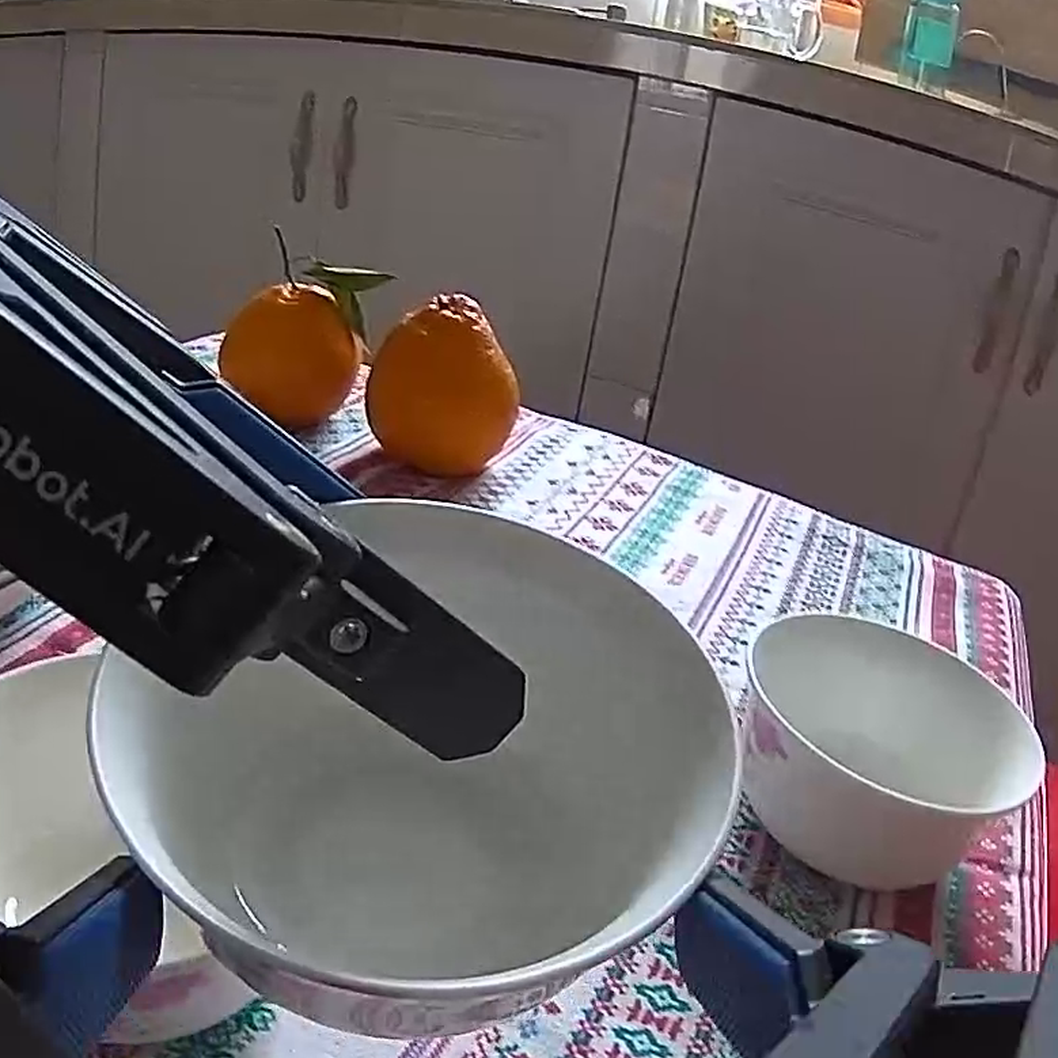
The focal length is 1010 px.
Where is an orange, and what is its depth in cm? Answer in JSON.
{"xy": [443, 394], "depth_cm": 50.0}
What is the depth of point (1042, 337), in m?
0.894
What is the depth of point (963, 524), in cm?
102.7
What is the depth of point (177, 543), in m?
0.090
